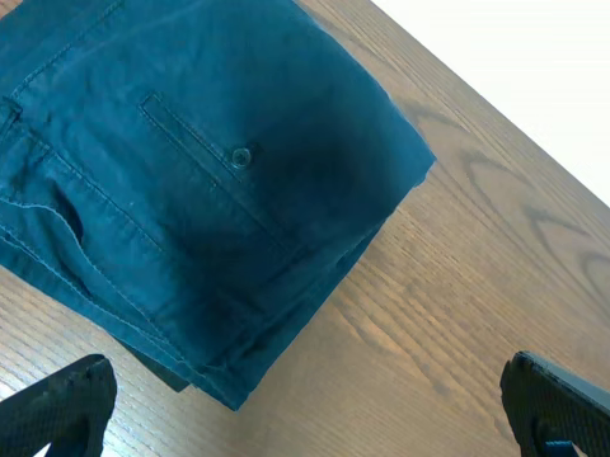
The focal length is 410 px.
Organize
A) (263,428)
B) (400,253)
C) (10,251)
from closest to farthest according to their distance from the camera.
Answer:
(10,251), (263,428), (400,253)

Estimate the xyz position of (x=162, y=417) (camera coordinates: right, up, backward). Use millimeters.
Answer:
(-107, -141, -307)

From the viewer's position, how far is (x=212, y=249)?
26.7cm

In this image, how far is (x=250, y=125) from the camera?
269 millimetres

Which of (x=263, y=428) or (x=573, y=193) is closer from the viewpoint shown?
(x=263, y=428)

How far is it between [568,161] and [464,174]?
0.529ft

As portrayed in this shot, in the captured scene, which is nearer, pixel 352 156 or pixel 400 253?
pixel 352 156

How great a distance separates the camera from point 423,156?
29.7 centimetres

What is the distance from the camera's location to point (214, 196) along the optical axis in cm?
26.6

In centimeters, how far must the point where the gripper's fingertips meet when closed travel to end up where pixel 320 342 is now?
27.8

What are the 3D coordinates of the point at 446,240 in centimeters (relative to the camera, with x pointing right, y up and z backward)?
(15.2, -1.3, -44.1)

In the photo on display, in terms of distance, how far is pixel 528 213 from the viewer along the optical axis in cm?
49.4

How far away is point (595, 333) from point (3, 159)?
0.60 m

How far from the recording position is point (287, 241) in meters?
0.27

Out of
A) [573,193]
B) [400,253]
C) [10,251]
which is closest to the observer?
[10,251]

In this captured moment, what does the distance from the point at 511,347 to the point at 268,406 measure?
271 mm

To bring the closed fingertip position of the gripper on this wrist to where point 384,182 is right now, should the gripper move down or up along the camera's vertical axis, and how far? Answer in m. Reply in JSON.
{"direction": "up", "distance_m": 0.065}

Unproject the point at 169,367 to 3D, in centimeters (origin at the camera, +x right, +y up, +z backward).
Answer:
(-8.6, -8.8, -26.2)

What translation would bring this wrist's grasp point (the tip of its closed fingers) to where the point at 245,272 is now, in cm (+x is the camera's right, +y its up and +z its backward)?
(-3.9, 0.6, -17.4)

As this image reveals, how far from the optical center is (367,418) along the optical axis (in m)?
0.36

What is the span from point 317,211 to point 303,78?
0.297 feet

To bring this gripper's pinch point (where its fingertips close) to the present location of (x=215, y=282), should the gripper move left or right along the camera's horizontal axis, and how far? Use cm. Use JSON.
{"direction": "left", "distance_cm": 5.8}

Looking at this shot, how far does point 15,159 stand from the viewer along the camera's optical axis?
236 mm

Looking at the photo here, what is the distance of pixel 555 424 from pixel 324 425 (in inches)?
11.91

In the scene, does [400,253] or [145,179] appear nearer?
[145,179]

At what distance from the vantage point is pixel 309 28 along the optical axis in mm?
283

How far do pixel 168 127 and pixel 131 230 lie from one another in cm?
6.9
